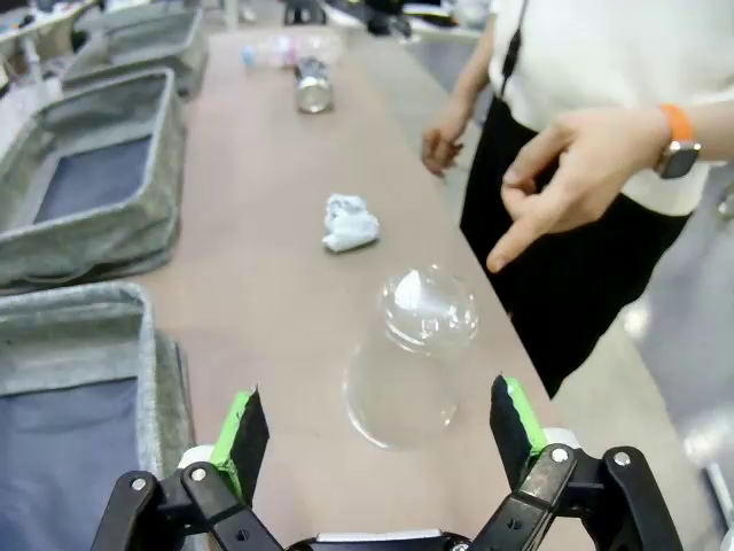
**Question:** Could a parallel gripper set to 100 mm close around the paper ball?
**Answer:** yes

